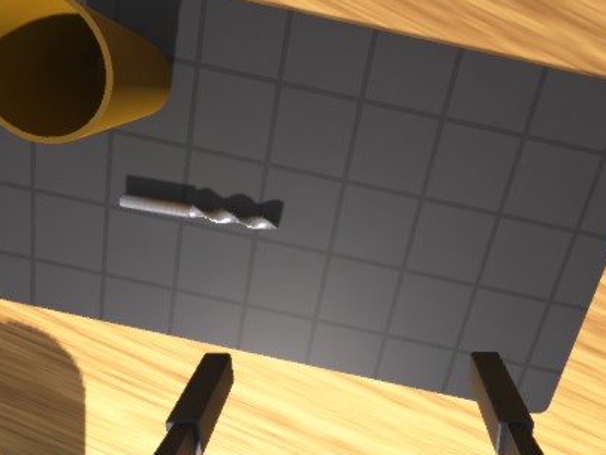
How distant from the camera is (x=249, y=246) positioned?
28.9 centimetres

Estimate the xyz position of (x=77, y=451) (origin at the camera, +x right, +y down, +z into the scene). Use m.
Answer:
(-0.184, 0.185, 0.371)

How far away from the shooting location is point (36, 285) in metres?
0.33

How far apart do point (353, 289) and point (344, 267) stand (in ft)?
0.06

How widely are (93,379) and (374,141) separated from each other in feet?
0.94

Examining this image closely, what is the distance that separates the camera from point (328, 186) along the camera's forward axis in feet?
0.88

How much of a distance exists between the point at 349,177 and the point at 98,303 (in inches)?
8.24

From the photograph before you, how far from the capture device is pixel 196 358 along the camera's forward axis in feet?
1.07

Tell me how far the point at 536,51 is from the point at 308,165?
155 mm

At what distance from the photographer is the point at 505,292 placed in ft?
0.88

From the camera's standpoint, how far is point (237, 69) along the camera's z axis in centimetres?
25.5

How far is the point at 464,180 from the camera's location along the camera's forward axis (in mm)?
250

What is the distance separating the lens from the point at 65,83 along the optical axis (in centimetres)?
24.7

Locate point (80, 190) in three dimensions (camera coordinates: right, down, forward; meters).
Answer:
(-0.150, -0.026, 0.298)

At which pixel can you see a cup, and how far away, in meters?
(57, 65), 0.241 meters
